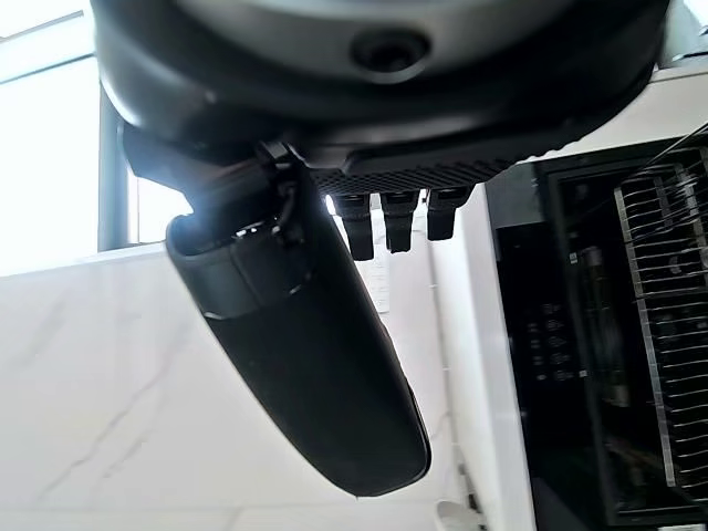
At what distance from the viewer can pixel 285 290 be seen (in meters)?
0.057

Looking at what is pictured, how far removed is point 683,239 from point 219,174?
0.643 metres

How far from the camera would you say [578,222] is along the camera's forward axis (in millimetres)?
504

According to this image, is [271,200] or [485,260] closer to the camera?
[271,200]

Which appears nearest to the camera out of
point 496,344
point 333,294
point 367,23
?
point 367,23

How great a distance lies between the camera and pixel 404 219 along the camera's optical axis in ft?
0.499

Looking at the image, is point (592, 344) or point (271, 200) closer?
point (271, 200)

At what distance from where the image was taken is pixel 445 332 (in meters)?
0.830

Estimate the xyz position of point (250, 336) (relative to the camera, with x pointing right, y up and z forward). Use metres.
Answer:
(-0.019, -0.011, 0.059)

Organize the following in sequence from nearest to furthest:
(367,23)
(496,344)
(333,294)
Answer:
(367,23) < (333,294) < (496,344)

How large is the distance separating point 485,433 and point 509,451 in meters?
0.039

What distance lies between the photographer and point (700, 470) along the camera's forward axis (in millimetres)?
432

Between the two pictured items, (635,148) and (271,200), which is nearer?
(271,200)

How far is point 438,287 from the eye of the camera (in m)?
0.870

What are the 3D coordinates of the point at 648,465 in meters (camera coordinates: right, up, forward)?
(0.400, -0.258, 0.449)

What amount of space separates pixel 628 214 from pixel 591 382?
0.837ft

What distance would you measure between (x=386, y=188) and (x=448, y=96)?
4.6cm

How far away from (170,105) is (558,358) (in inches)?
22.01

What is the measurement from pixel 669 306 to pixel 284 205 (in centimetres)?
61.8

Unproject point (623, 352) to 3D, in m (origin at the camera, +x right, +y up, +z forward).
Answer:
(0.381, -0.108, 0.474)

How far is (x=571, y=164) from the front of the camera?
0.516m

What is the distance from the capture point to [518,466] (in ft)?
1.457

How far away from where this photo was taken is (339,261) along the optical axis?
63 millimetres
